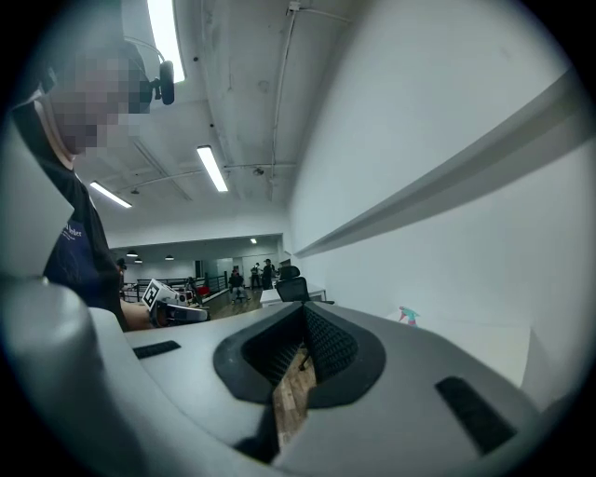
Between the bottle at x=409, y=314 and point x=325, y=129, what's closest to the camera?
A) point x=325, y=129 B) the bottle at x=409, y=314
B) the bottle at x=409, y=314
